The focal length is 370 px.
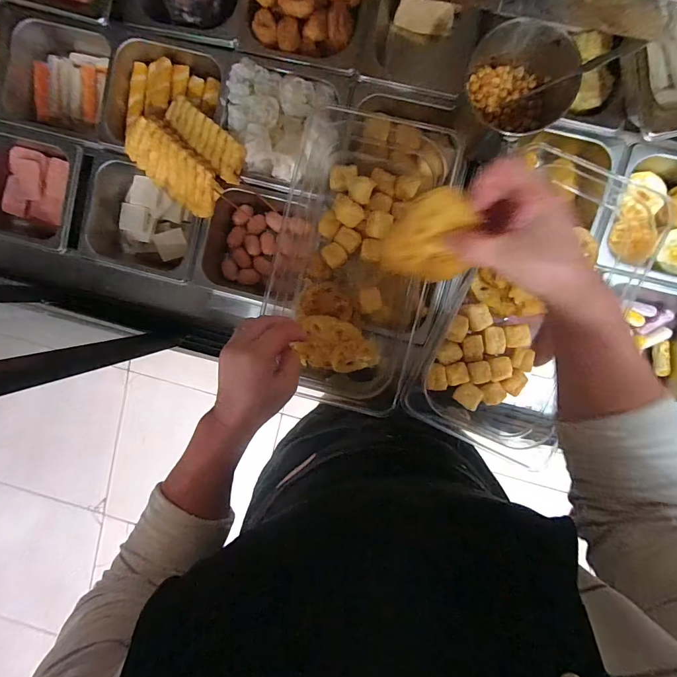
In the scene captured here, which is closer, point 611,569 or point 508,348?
point 611,569

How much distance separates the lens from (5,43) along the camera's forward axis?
1.657ft

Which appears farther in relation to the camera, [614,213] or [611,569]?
[614,213]

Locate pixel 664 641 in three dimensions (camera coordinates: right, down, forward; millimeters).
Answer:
(163, 151, 192)

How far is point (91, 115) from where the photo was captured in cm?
54.6

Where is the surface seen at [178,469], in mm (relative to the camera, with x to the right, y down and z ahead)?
(-151, 123, 350)

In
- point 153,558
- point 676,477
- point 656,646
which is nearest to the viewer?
point 656,646

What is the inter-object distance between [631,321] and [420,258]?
0.42 m

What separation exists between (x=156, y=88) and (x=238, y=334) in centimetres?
41.5

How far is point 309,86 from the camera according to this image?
466mm

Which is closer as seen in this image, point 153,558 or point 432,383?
point 153,558

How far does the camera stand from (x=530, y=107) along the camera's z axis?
1.456ft

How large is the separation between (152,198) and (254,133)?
0.627 feet

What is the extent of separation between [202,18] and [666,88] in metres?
0.61

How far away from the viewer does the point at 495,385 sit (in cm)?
47.3

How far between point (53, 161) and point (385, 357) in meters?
0.57

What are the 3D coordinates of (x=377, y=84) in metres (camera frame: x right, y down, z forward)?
(0.051, -0.336, 0.480)

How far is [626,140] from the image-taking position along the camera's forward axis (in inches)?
18.41

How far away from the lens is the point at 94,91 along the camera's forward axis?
0.54 meters

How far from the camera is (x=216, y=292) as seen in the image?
0.53 meters

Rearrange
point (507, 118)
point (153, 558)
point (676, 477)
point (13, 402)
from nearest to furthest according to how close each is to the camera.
1. point (676, 477)
2. point (153, 558)
3. point (507, 118)
4. point (13, 402)

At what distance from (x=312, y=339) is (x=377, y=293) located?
0.10m

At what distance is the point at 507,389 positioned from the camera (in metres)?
0.47
